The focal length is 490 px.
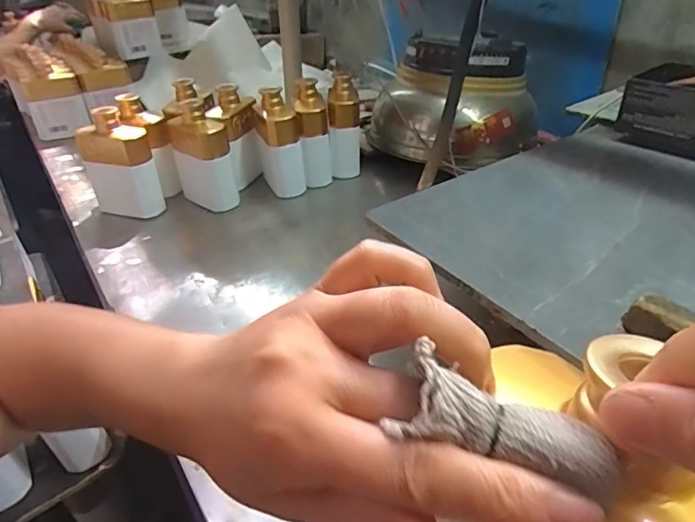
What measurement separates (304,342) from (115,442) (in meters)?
0.541

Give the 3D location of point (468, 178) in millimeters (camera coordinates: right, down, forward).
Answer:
(139, -94, 562)

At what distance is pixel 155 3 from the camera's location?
1.050 m

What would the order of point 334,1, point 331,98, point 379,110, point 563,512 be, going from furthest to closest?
point 334,1
point 379,110
point 331,98
point 563,512

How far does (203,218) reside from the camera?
31.65 inches

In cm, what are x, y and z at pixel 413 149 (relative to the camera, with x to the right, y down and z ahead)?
(11.8, -19.9, 88.0)

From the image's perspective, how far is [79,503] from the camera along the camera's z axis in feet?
2.019

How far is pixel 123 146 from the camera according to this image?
0.724m

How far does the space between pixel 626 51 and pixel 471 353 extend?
883mm

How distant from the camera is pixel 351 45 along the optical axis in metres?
1.302

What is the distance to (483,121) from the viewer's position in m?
0.803

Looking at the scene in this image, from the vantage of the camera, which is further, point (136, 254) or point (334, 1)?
point (334, 1)

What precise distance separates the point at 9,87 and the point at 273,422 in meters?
1.373

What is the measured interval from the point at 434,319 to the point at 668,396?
6.0 cm

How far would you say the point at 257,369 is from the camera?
0.514 feet

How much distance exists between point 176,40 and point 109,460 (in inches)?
39.10

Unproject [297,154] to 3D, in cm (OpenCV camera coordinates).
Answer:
(-8.1, -17.4, 80.2)

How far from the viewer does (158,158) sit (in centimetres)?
80.3

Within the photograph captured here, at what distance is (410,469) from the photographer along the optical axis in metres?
0.130

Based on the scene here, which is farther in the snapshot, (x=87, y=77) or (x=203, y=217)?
(x=87, y=77)

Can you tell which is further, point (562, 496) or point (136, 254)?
point (136, 254)

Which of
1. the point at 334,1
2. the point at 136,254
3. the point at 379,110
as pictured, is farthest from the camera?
the point at 334,1

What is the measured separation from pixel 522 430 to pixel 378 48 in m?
1.314
